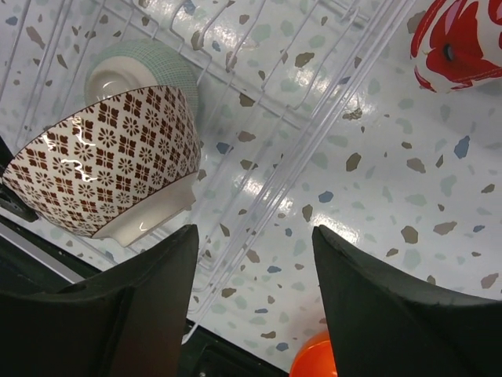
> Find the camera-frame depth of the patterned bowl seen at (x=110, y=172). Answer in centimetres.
14.8 cm
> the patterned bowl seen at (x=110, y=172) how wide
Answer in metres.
0.095 m
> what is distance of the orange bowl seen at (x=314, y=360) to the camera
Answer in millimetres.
347 mm
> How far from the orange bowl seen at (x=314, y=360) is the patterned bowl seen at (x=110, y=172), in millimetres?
312 mm
